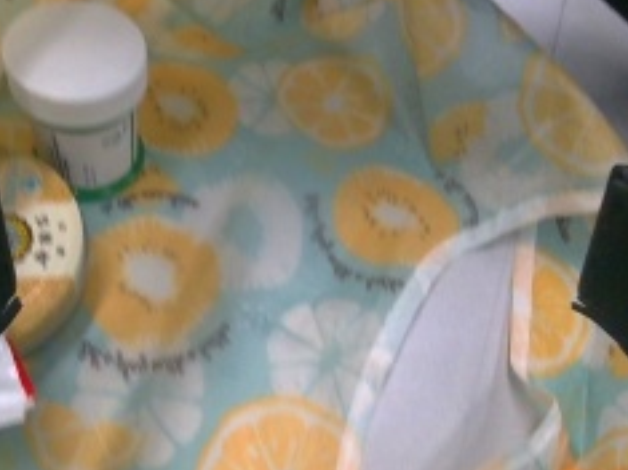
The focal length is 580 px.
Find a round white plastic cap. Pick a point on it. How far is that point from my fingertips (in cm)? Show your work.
Where the fingertips would meet: pixel (282, 209), depth ≈ 10.8 cm
Round white plastic cap: pixel (73, 52), depth ≈ 16.8 cm
Forward = object depth - fingertip depth = 16.8 - 10.8 = 6.0 cm
Right of the fingertips ≈ -5.8 cm
Down from the fingertips ≈ -4.9 cm
Straight-line distance = √(forward² + right² + down²) = √(6.0² + (-5.8)² + (-4.9)²) = 9.7 cm
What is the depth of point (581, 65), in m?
0.287
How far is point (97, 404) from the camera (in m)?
0.171
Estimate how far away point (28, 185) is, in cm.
17.7
